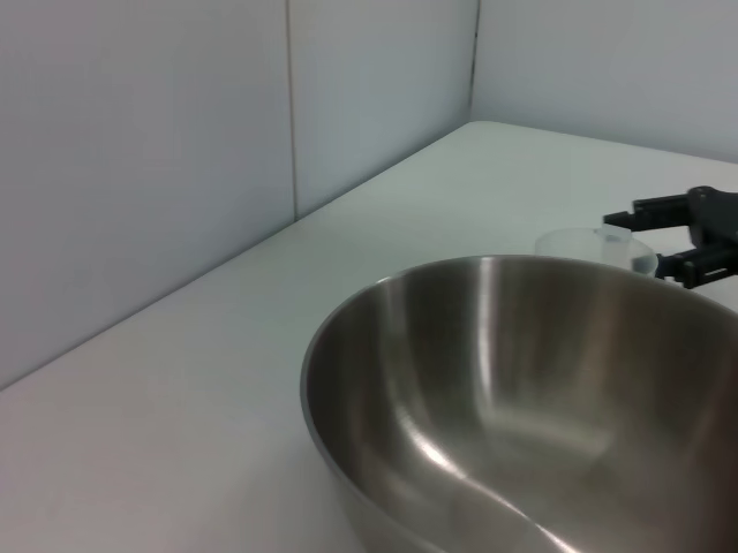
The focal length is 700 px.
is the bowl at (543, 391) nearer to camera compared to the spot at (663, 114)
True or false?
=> true
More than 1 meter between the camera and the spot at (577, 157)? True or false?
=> false
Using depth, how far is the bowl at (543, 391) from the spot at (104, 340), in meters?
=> 0.290 meters
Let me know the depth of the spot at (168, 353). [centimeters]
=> 46.7 centimeters
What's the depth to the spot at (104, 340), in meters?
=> 0.481 meters
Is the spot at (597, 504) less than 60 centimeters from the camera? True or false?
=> true
